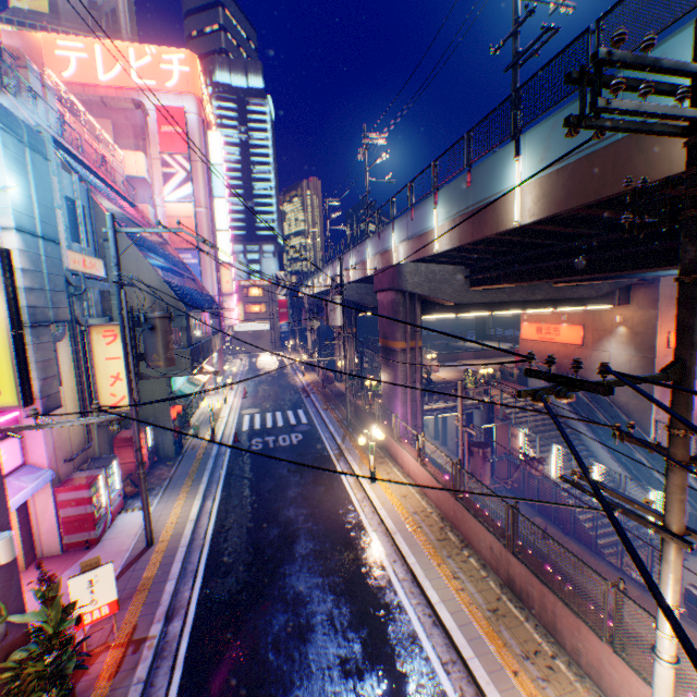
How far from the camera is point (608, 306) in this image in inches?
957

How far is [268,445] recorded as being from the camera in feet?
62.4

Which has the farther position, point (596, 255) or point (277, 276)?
point (277, 276)

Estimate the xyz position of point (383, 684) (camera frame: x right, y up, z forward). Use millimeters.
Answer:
(690, -6549, 6793)

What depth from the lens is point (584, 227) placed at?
11.2 metres

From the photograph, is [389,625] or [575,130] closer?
[575,130]

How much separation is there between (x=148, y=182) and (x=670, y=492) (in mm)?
42756

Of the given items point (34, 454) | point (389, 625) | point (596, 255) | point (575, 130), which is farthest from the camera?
point (596, 255)

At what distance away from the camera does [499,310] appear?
70.2 ft

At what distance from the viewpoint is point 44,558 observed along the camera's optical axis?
1055cm

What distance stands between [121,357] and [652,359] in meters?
29.8

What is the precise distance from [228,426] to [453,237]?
57.5 feet

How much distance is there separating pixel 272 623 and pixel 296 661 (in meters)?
1.15

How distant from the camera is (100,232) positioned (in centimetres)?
1588

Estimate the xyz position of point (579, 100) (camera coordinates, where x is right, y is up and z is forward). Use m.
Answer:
(2.35, 2.52, 3.54)

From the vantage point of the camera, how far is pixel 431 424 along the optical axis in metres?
34.0

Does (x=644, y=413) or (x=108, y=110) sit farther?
(x=108, y=110)

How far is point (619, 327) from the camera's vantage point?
24500mm

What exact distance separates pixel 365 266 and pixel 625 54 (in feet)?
75.2

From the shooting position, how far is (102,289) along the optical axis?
45.9 feet

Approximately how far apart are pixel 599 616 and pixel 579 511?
1616 cm

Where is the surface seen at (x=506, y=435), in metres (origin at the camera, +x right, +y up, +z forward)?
(11.00, -6.01, 24.20)

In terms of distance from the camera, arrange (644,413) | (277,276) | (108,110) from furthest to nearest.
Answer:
(277,276) → (108,110) → (644,413)
